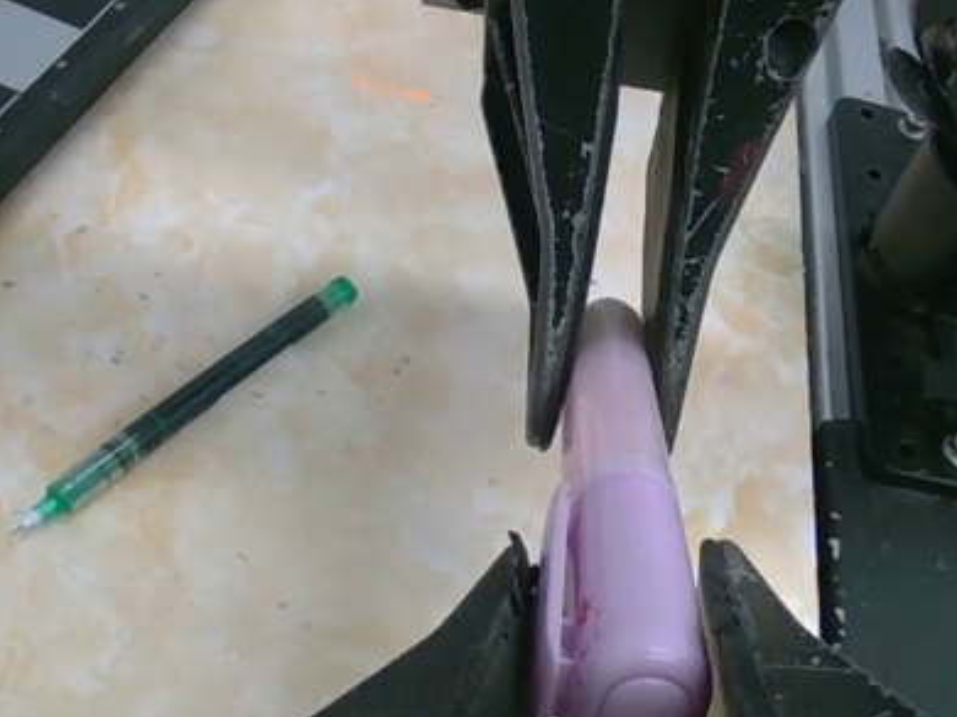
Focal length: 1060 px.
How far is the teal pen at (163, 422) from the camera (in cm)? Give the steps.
Real span ≈ 12.1 cm
Edge pixels: (15, 533), (349, 283)
Span in the image = √((349 - 15)² + (533 - 283)²) = 417 px
Distance from the camera = focal length × real span / span in the image = 1060 × 12.1 / 417 = 30.8 cm
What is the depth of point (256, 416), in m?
0.31
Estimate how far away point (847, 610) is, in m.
0.33
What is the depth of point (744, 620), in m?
0.11
